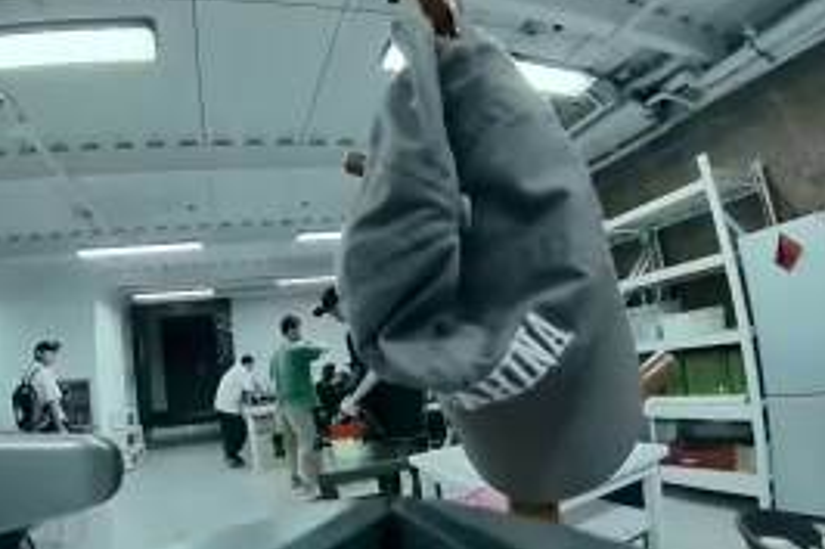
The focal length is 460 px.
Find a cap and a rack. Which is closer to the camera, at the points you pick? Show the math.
Cap: pixel (476, 277), depth ≈ 22.0 cm
Rack: pixel (696, 203), depth ≈ 246.3 cm
Comparison: 22.0 < 246.3
Answer: cap
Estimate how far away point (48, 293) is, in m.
4.32
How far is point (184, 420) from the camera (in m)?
4.95
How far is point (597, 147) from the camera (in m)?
3.25
